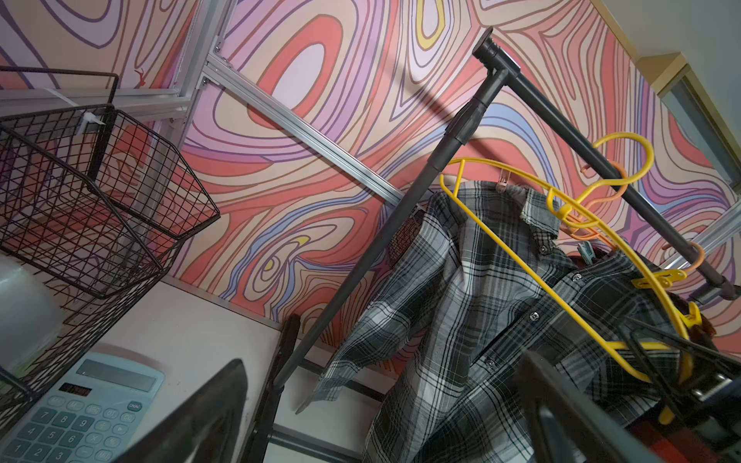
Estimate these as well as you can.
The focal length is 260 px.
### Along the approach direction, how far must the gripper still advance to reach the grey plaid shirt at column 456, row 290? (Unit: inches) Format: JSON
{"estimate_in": 10.4}

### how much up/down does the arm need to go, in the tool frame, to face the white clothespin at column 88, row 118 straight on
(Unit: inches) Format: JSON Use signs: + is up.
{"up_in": 2.4}

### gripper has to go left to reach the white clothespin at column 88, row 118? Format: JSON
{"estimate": true}

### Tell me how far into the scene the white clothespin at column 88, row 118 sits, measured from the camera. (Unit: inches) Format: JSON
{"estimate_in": 10.8}

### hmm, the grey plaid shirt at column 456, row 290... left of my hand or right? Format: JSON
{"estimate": "right"}

